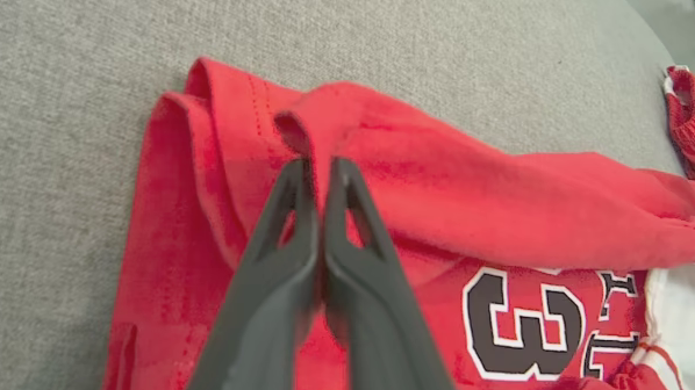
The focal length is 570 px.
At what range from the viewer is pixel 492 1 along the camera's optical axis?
30.2 centimetres

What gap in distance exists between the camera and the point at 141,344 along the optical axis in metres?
0.133

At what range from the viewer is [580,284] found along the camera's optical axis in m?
0.280

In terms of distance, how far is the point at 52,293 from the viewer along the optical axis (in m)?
0.130

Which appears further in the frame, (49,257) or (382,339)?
(49,257)

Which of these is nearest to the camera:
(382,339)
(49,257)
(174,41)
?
(382,339)

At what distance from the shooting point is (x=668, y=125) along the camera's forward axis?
48.2 centimetres

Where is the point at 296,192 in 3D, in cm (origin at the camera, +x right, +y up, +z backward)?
(-0.9, 0.1, -9.4)

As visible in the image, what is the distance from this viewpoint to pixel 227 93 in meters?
0.150

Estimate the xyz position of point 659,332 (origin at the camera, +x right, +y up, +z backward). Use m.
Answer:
(0.163, -0.072, -0.315)

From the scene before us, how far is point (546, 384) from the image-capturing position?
24.9cm

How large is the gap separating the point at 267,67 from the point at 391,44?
0.067 m

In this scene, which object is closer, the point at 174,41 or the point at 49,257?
the point at 49,257

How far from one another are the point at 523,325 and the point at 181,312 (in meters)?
0.158

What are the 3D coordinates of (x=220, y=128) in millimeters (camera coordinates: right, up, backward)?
(-33, 17, -144)

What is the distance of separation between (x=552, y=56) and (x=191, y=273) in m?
0.274

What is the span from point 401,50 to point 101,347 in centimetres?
15.9

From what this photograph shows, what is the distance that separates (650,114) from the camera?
0.458m

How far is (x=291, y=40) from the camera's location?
189 mm

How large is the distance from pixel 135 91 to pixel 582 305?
22.7 centimetres

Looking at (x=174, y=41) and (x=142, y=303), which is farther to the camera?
(x=174, y=41)

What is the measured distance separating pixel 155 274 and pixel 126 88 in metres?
0.050

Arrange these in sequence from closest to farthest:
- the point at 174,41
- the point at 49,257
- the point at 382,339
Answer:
the point at 382,339 → the point at 49,257 → the point at 174,41
